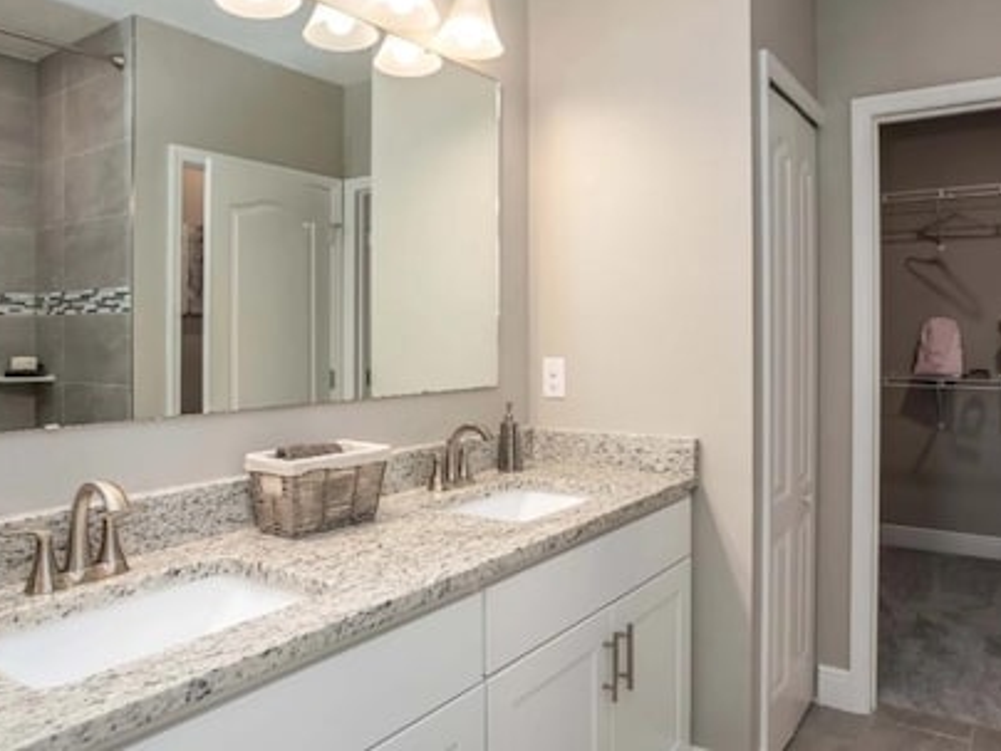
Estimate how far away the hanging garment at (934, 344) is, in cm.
419.9
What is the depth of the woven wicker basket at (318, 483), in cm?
151.0
